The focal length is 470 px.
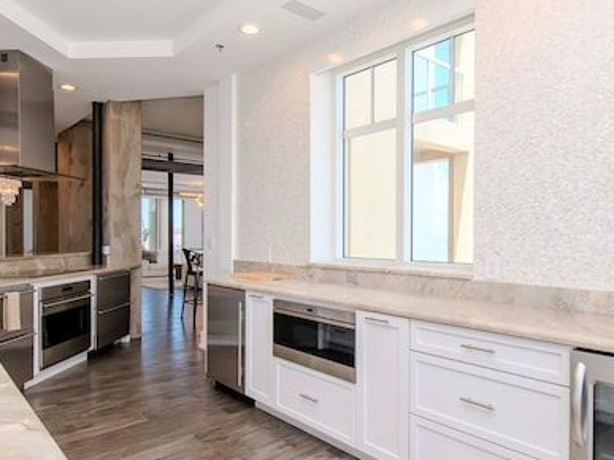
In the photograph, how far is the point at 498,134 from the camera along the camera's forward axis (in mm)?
2534

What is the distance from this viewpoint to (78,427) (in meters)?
3.08

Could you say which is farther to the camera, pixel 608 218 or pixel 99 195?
pixel 99 195

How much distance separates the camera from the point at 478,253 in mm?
2612

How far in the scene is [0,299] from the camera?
358 cm

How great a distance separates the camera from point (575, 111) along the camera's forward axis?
2228 mm

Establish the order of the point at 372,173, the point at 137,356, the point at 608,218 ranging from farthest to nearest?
the point at 137,356
the point at 372,173
the point at 608,218

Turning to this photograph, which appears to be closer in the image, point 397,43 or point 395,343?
point 395,343

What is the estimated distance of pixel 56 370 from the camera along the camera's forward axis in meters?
4.26

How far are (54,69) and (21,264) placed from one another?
184 cm

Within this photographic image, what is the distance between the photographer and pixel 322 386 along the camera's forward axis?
9.24ft

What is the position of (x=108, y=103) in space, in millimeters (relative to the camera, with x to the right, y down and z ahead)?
(-2247, -1428, 5437)

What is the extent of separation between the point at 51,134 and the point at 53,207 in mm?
3042

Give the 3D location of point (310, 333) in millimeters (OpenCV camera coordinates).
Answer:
(22, 646, 2927)

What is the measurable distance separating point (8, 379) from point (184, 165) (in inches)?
346

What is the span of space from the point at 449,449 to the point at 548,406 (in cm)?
54

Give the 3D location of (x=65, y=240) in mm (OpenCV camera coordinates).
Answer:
(-3303, 145, 6548)

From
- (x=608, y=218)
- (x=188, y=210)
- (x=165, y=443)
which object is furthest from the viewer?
(x=188, y=210)

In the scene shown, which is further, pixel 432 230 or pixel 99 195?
pixel 99 195

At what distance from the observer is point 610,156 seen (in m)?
2.10

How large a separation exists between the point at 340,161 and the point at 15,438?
322cm

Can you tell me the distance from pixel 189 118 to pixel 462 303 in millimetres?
5357

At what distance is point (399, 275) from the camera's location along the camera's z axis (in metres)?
3.07
